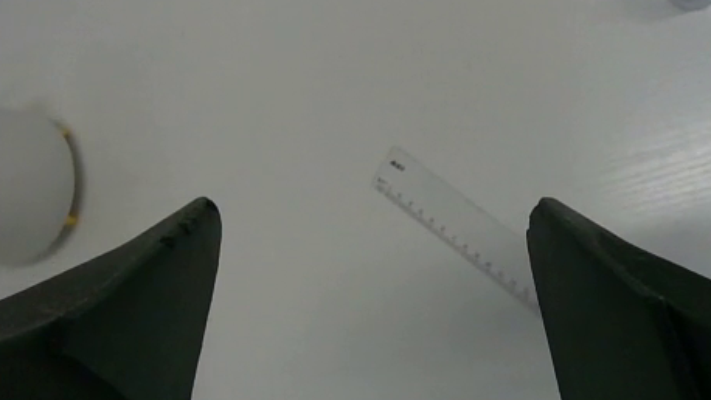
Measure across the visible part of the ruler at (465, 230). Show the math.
Real span ≈ 3.4 cm
Endpoints: (452, 248), (482, 209)
Span in the image = sqrt((482 - 452)^2 + (248 - 209)^2) = 49 px
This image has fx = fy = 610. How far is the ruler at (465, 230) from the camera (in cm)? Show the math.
Depth = focal length * real span / span in the image = 610 * 3.4 / 49 = 42.3 cm
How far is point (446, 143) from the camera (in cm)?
42.3
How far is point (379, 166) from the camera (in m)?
0.445
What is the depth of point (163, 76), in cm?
55.9
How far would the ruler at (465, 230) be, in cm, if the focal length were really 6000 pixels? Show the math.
Depth = focal length * real span / span in the image = 6000 * 3.4 / 49 = 416.3 cm
